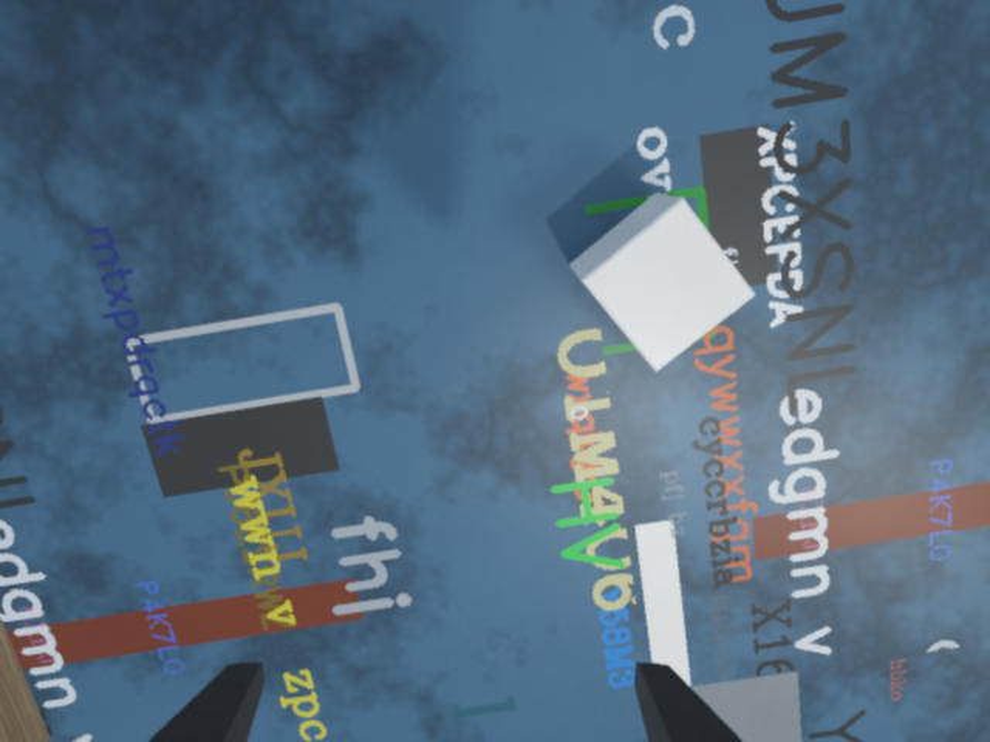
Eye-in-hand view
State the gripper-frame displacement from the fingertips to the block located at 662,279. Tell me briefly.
Travel 63 millimeters to the right, 43 millimeters up and 116 millimeters forward.
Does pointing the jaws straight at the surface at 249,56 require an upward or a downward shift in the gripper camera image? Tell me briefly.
Nudge it up.
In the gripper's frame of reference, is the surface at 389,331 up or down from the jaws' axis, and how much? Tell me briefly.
17 millimeters up.
